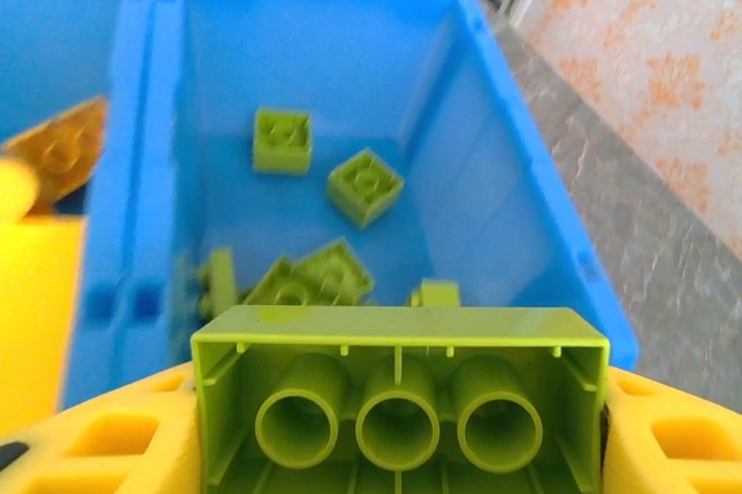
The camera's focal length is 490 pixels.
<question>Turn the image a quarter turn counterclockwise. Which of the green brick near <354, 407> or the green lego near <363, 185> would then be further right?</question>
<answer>the green brick</answer>
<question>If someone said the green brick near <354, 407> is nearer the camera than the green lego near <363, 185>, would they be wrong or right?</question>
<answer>right</answer>
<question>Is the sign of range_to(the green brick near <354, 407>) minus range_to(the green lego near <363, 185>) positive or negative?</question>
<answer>negative</answer>
